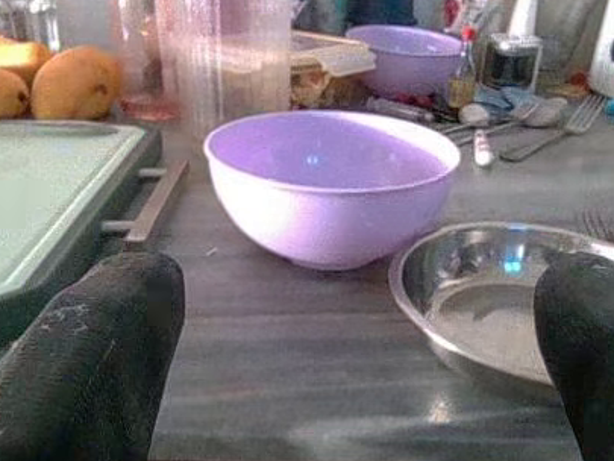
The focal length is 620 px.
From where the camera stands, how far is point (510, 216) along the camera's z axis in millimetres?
413

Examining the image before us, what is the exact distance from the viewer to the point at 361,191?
0.925ft

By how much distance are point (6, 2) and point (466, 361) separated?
66.6 centimetres

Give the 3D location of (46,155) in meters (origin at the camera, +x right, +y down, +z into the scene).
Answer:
(-0.187, -0.054, 0.445)

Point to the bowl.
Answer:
(329, 182)

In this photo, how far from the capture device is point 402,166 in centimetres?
36.5

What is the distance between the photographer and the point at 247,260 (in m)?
0.348

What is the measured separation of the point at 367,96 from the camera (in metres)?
0.679

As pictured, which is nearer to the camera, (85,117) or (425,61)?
(85,117)

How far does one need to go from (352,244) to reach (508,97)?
1.541 ft

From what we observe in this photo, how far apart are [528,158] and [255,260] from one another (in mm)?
305

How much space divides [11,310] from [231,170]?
0.116 metres

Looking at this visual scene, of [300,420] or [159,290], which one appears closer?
[159,290]

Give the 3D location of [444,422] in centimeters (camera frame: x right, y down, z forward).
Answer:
(5.5, 7.6, 23.7)

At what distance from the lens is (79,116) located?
0.557 meters

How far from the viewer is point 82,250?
328 millimetres

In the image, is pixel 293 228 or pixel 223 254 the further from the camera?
pixel 223 254

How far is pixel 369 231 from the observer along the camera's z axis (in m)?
0.301
